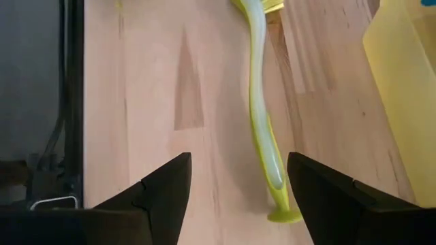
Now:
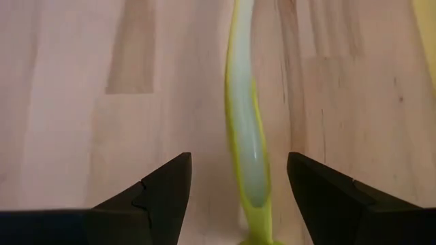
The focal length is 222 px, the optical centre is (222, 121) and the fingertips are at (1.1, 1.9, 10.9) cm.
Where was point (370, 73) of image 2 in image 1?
[342, 99]
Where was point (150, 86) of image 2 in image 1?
[202, 122]
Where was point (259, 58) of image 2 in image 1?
[269, 98]
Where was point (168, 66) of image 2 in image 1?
[211, 108]
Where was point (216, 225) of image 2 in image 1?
[254, 204]
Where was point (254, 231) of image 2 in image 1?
[278, 203]
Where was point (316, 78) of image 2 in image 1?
[307, 107]
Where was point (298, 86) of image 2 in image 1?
[296, 113]
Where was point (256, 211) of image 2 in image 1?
[278, 191]
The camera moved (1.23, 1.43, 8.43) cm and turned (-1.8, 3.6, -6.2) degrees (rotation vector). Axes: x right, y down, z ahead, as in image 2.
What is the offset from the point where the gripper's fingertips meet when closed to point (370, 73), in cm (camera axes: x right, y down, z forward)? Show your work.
Match in image 1: (342, 99)
Lens distortion: small
With the camera's turn undone = (342, 99) rotated by (1.8, -3.6, 6.2) degrees = (327, 105)
Parallax in x = 327 − 370 = -43 px
Pixels from centre = 327 − 222 = 105 px
Depth = (focal length × move right − pixels from centre × move ahead) / parallax = (222 × 1.23 − 105 × 8.43) / (-43) = (273.06 − 885.15) / (-43) = -612.09 / (-43) = 14.2 cm
Right of the camera = (x − centre x) × depth / focal length = (370 − 222) × 14.2 / 222 = 9.5 cm
Down from the camera = (y − centre y) × depth / focal length = (73 − 121) × 14.2 / 222 = -3.1 cm
Offset = (right, down, depth) − fingertips = (9.5, -3.1, 14.2) − (1.1, 1.9, 10.9) = (8.4, -5.0, 3.3) cm
Would closing now pinch that exact spot? no
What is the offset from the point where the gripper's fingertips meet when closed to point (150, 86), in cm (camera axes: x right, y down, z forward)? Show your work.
Match in image 1: (202, 122)
Lens distortion: small
With the camera's turn undone = (202, 122) rotated by (1.8, -3.6, 6.2) degrees = (188, 112)
Parallax in x = 188 − 150 = 38 px
Pixels from centre = 188 − 222 = -34 px
Depth = (focal length × move right − pixels from centre × move ahead) / parallax = (222 × 1.23 − (-34) × 8.43) / 38 = (273.06 − (-286.62)) / 38 = 559.68 / 38 = 14.7 cm
Right of the camera = (x − centre x) × depth / focal length = (150 − 222) × 14.7 / 222 = -4.8 cm
Down from the camera = (y − centre y) × depth / focal length = (86 − 121) × 14.7 / 222 = -2.3 cm
Offset = (right, down, depth) − fingertips = (-4.8, -2.3, 14.7) − (1.1, 1.9, 10.9) = (-5.9, -4.2, 3.8) cm
Would closing now pinch that exact spot? no
